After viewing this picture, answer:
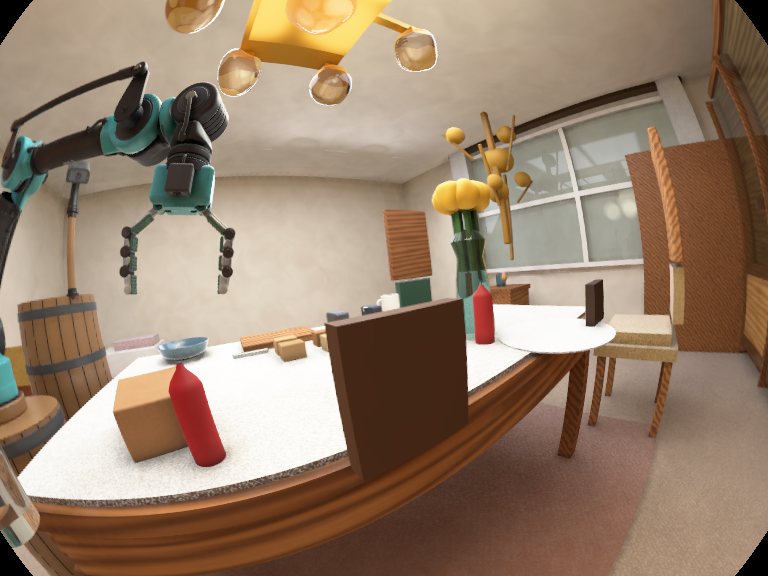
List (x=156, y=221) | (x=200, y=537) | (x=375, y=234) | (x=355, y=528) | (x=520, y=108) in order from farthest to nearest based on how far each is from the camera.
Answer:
(x=375, y=234)
(x=156, y=221)
(x=520, y=108)
(x=355, y=528)
(x=200, y=537)

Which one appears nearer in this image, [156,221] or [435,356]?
[435,356]

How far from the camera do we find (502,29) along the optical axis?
1.214 meters

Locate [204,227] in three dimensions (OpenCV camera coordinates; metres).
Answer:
(-2.497, -0.842, 3.180)

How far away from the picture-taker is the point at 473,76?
1857mm

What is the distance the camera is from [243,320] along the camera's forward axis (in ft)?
11.461

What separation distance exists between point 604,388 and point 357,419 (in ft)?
6.687

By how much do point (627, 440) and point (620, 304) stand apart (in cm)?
199.8

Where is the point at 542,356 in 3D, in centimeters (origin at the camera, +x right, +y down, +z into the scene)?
(38.5, 16.6, 57.5)

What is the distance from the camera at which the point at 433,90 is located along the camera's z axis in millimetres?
2106

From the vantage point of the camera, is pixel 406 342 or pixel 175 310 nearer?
pixel 406 342

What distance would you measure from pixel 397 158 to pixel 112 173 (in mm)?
4057

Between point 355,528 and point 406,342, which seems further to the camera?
point 355,528

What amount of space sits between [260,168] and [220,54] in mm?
2267

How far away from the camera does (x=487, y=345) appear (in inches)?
27.13

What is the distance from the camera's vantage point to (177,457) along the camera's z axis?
10.22 inches

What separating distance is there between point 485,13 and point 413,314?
2.137 m

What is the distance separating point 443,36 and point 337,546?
2913 millimetres

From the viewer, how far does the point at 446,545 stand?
2.061 ft

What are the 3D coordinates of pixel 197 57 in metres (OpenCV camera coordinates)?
(-1.312, -1.621, 1.107)

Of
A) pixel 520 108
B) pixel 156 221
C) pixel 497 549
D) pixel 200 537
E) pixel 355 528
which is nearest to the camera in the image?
pixel 200 537

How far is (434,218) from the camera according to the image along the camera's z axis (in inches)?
176.42

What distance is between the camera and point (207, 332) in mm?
3197
